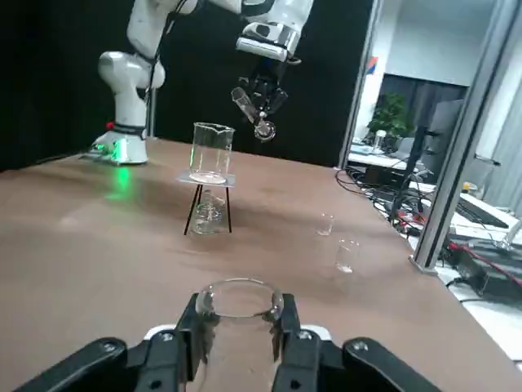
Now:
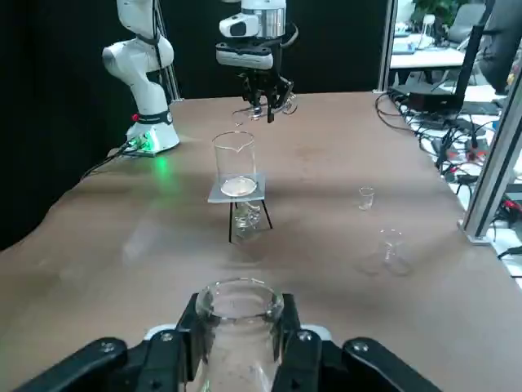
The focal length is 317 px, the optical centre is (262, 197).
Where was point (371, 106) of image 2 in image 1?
[331, 176]
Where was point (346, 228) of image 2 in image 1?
[305, 244]
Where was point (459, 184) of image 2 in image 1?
[408, 235]
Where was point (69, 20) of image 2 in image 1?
[76, 23]
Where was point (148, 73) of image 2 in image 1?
[137, 88]
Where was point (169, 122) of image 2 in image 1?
[142, 138]
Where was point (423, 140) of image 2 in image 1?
[376, 203]
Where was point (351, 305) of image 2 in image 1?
[307, 298]
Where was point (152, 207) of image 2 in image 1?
[105, 197]
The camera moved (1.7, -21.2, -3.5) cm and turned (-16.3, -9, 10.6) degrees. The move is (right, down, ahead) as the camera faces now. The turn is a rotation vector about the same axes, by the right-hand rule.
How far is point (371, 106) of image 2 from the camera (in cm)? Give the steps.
In image 1: (331, 176)
Lens distortion: small
With the camera's turn undone = (331, 176) rotated by (16.3, 9, -10.6) degrees = (378, 59)
Parallax in y = 59 − 106 = -47 px
Pixels from centre = 59 − 197 = -138 px
Depth = (focal length × move down − pixels from centre × move ahead) / parallax = (317 × (-21.2) − (-138) × (-3.5)) / (-47) = (-6720.4 − 483) / (-47) = -7203.4 / (-47) = 153.3 cm
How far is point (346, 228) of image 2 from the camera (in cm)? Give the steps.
In image 1: (305, 244)
Lens distortion: small
With the camera's turn undone = (305, 244) rotated by (16.3, 9, -10.6) degrees = (357, 140)
Parallax in y = 140 − 228 = -88 px
Pixels from centre = 140 − 197 = -57 px
Depth = (focal length × move down − pixels from centre × move ahead) / parallax = (317 × (-21.2) − (-57) × (-3.5)) / (-88) = (-6720.4 − 199.5) / (-88) = -6919.9 / (-88) = 78.6 cm
